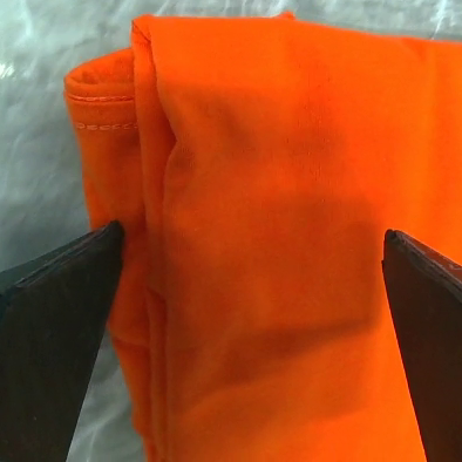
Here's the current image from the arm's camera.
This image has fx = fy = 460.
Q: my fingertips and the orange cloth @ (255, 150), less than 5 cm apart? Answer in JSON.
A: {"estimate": true}
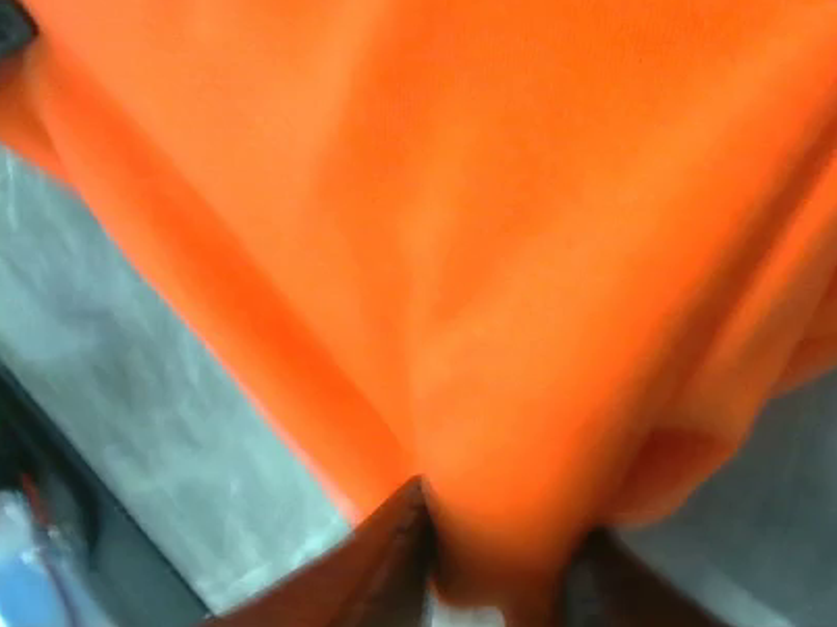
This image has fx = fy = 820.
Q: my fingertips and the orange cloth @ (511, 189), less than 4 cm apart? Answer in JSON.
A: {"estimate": false}
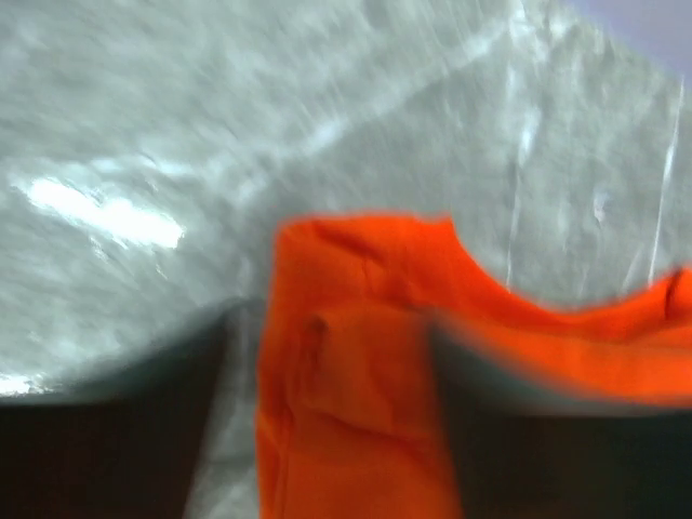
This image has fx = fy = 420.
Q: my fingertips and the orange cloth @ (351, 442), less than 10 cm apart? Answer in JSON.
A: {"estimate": true}
